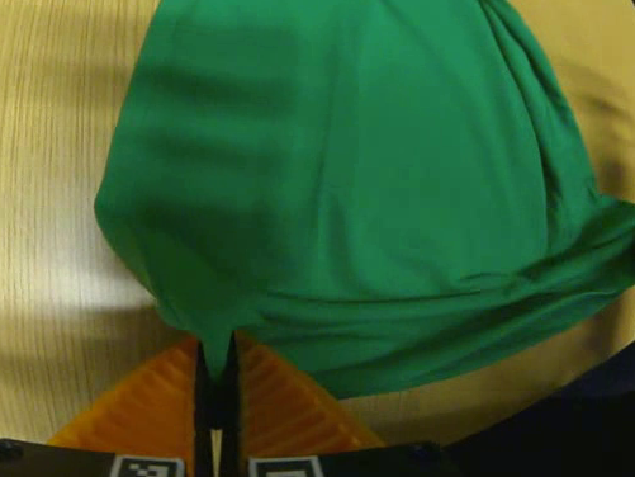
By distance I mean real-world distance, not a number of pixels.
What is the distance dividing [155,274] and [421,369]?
0.491ft

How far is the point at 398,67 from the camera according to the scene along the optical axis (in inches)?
8.00

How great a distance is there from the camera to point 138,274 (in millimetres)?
148

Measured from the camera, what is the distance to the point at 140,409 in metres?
0.094

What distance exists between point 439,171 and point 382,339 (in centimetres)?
10.2

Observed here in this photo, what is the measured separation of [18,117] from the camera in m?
0.124

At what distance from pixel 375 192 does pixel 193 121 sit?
0.093 m

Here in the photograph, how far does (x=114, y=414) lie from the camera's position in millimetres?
89

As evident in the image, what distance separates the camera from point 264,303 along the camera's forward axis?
17.0 cm

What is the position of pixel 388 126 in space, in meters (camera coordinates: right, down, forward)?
(0.038, -0.063, 0.199)

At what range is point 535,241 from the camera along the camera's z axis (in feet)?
0.803

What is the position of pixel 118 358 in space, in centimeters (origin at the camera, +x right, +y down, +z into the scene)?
(-8.0, 6.0, 15.0)

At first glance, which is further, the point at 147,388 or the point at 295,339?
the point at 295,339

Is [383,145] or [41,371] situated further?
[383,145]

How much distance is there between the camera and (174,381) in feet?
0.367

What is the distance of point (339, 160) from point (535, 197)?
14.8 centimetres

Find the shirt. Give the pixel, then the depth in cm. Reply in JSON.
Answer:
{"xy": [344, 140], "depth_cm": 18.8}
